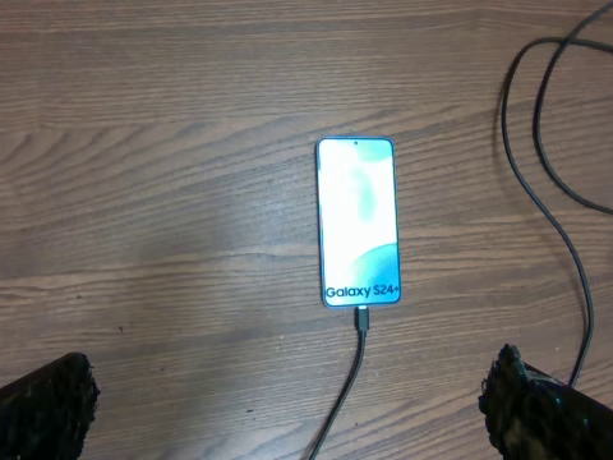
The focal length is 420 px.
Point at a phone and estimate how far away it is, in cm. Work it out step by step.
Pixel: (354, 159)
Edge pixels: (354, 137), (362, 304)
Size in pixels = sqrt((362 - 354)**2 + (304 - 137)**2) = 167 px
Physical size ~ 16.0 cm
Depth = focal length * physical size / size in pixels = 420 * 16.0 / 167 = 40.2 cm
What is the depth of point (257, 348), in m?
0.38
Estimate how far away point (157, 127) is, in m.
0.38
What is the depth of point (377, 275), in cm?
39.3
